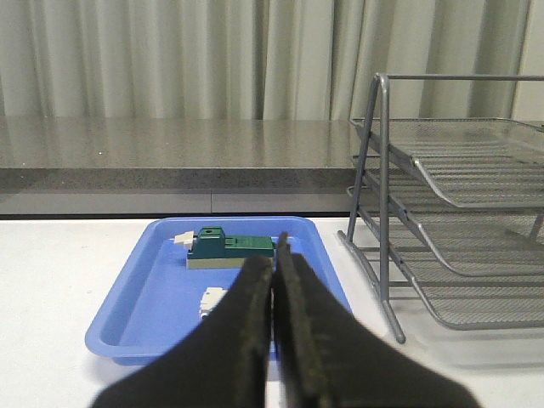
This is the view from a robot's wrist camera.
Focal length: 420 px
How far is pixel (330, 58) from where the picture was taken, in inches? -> Pixel (330, 58) sits about 49.5 in away.
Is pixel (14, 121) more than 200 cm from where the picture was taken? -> no
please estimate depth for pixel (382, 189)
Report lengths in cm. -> I'd estimate 48.1 cm.
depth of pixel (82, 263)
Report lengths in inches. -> Depth: 23.6 in.
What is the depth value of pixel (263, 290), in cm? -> The depth is 10.0 cm.
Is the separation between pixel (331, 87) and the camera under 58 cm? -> no
